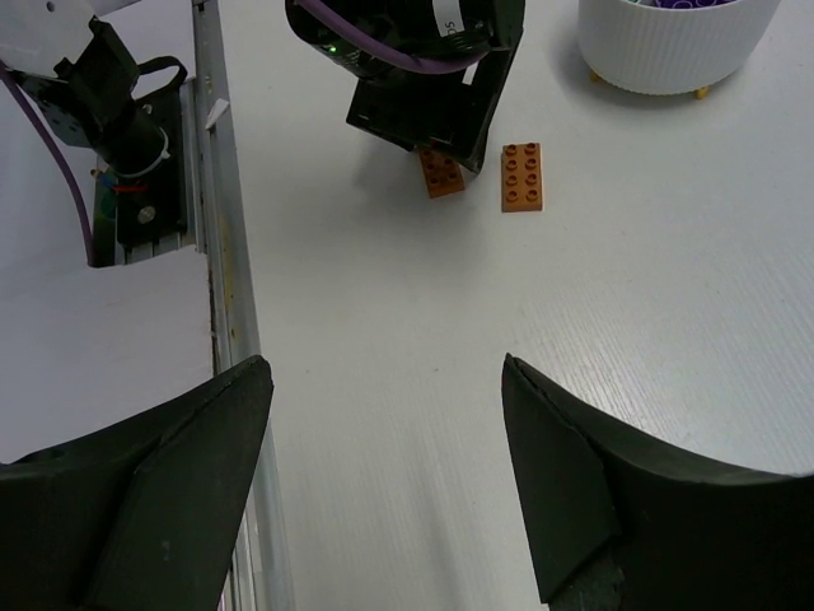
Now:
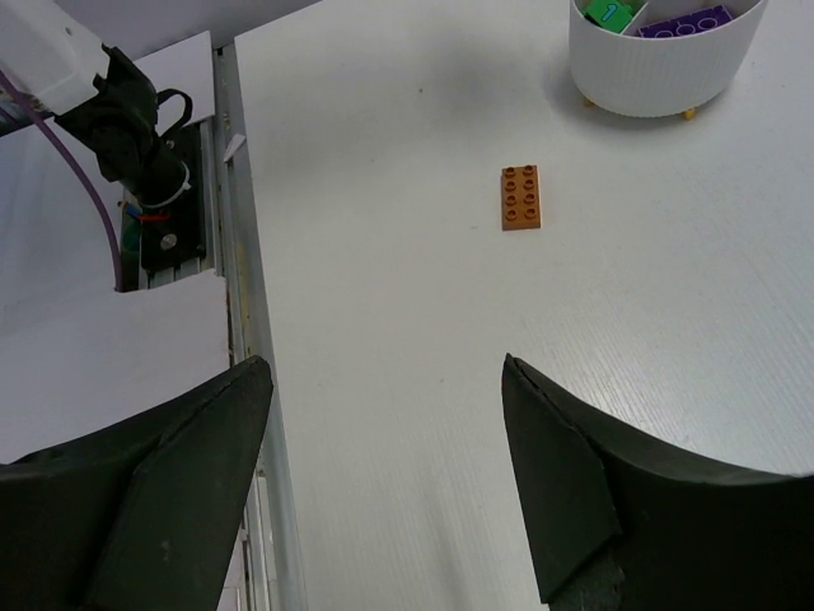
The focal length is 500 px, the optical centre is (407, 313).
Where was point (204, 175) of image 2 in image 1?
[184, 142]
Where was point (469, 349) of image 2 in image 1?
[465, 337]
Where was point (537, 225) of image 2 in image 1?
[538, 208]
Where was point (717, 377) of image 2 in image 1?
[722, 373]
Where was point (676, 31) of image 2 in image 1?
[695, 2]
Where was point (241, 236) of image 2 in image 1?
[224, 210]
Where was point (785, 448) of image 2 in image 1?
[788, 448]
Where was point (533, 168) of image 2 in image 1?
[536, 146]
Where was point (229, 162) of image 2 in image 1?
[211, 129]
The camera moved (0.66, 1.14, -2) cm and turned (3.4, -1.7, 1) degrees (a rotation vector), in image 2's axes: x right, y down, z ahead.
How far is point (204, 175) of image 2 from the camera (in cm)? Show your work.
Match in image 1: (184, 142)
Lens distortion: small
Corrected for the turn = (184, 142) rotated by (-3.4, 1.7, -1) degrees = (203, 180)
Disparity in y = 180 − 175 = 5 px, too small to triangulate
Depth ≈ 56.1 cm
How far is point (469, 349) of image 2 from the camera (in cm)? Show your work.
Match in image 1: (465, 337)
Lens distortion: small
Corrected for the turn = (465, 337) rotated by (-3.4, 1.7, -1) degrees = (481, 366)
Disparity in y = 366 − 349 = 17 px
Pixels from centre = 366 − 313 = 53 px
Depth = (focal length × move down − pixels from centre × move ahead) / disparity = (500 × 1.14 − 53 × (-2)) / 17 = (570 − (-106)) / 17 = 676 / 17 = 39.8 cm
